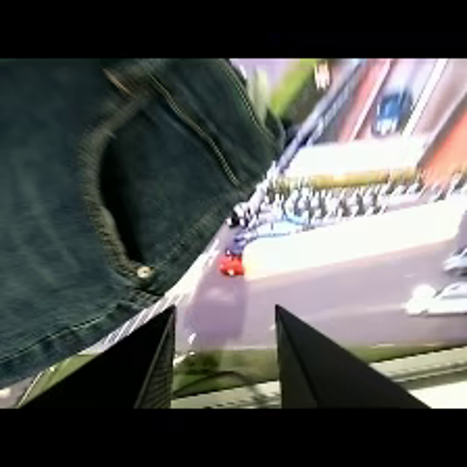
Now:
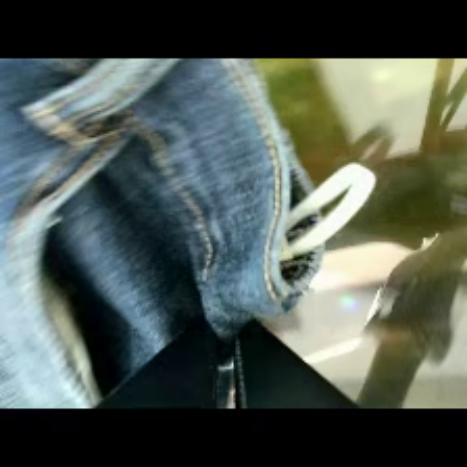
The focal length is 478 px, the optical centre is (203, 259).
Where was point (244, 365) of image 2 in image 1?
on the gripper
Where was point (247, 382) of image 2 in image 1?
on the gripper
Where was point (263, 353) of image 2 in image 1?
on the gripper
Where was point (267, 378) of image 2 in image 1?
on the gripper
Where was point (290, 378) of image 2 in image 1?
on the gripper
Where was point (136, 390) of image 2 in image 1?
on the gripper
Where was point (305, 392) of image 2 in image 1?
on the gripper
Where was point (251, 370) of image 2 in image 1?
on the gripper
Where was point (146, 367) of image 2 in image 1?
on the gripper
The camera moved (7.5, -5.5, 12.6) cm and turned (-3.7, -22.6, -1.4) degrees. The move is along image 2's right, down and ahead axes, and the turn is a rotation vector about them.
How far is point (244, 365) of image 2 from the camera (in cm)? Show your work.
Same point in image 1: it moves with the camera, so can't triangulate
Estimated depth ≈ 12.3 cm
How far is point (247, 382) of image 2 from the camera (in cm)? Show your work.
Same point in image 1: it moves with the camera, so can't triangulate
Estimated depth ≈ 11.4 cm
